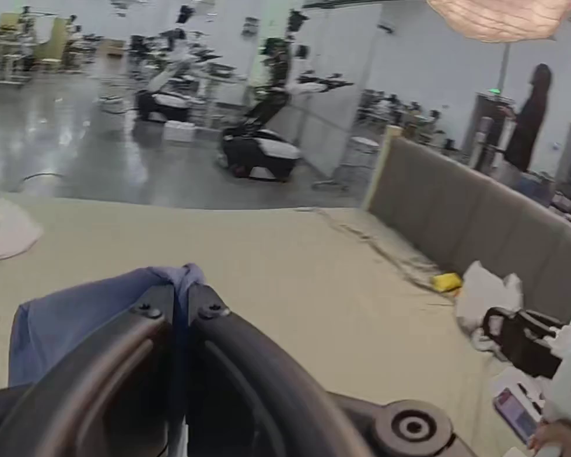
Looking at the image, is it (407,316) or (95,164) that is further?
(95,164)

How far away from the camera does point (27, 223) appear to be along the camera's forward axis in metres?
0.65

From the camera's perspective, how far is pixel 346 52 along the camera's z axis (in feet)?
9.65

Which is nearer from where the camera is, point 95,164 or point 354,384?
point 354,384

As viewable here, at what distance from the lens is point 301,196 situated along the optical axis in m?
2.85

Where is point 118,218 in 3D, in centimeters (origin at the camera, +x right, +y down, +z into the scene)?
(-48.3, -1.6, 88.1)

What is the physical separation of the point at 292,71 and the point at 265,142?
25.52 inches

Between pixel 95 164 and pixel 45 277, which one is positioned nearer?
pixel 45 277

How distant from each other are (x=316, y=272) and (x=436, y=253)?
525 mm

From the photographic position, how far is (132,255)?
762mm

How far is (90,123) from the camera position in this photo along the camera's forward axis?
3.06m

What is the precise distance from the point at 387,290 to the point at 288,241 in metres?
0.34

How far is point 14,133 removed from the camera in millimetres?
2204

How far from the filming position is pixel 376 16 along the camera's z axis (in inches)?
98.12

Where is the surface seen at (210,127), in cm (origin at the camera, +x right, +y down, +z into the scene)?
(-94.5, -130.4, 405.1)

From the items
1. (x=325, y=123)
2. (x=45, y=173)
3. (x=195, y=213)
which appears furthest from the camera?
(x=325, y=123)

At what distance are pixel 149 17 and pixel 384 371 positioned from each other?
7.08 metres

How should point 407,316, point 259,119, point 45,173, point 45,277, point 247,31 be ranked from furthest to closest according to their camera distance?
point 247,31, point 259,119, point 45,173, point 407,316, point 45,277

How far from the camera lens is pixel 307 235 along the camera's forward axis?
1.15 m

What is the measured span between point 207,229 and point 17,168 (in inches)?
72.60

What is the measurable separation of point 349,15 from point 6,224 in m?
3.36

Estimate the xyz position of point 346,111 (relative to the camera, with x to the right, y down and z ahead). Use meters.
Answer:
(0.613, -1.065, 3.011)

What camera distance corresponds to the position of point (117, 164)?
2.36m
